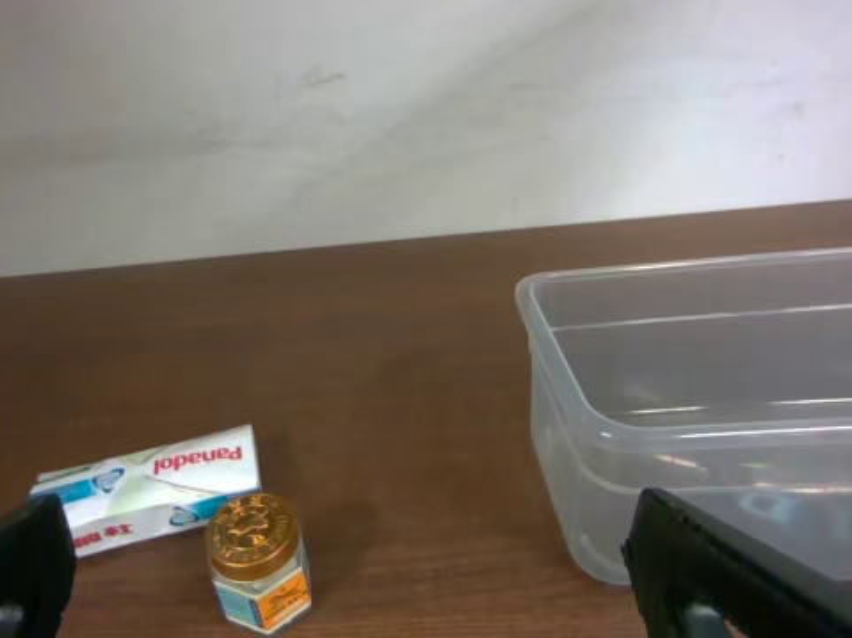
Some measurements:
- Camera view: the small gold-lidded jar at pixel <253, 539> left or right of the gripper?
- left
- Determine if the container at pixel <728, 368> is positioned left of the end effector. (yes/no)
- no
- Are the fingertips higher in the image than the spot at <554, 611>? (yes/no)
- yes
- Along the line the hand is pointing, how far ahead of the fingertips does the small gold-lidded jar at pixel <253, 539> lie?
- 4.1 inches
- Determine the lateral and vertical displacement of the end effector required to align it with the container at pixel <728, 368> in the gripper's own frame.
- 8.3 inches right, 3.8 inches down
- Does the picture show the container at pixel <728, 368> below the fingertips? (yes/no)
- no
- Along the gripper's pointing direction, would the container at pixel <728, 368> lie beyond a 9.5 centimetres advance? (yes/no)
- yes
